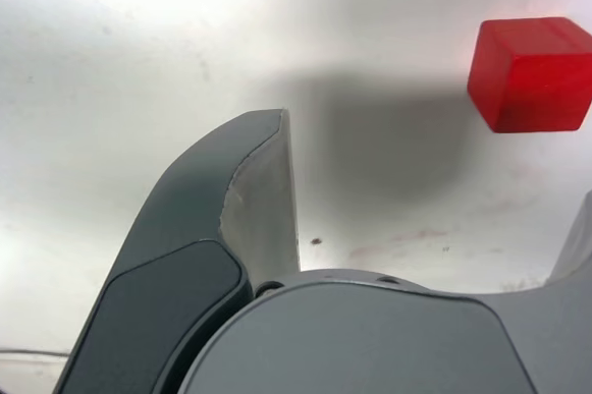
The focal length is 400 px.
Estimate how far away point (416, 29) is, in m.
0.20
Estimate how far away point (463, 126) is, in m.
0.23
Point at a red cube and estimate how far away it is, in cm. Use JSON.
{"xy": [537, 68], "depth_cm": 16.7}
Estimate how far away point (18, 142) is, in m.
0.26
